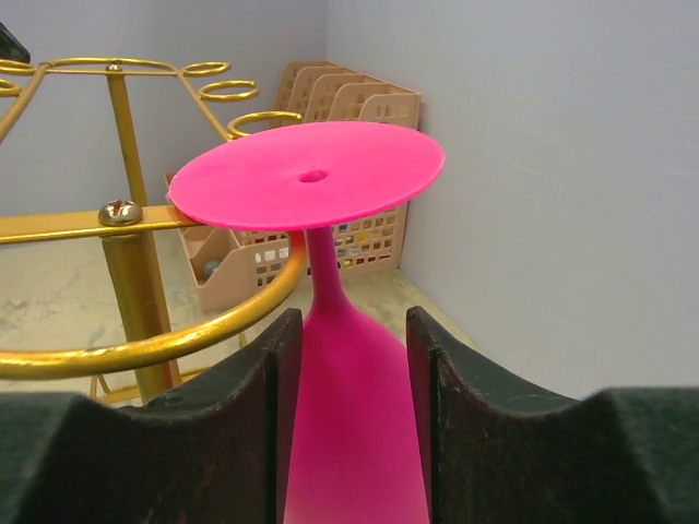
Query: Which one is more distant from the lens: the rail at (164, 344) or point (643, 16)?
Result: point (643, 16)
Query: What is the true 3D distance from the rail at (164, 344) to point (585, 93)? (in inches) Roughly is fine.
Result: 16 inches or so.
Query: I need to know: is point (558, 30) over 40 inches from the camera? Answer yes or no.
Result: no
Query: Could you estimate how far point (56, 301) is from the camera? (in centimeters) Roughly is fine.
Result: It's roughly 60 centimeters from the lens.
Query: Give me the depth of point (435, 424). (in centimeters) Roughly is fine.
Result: About 9 centimeters from the camera.
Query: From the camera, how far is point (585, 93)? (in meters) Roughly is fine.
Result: It's about 0.37 meters away.
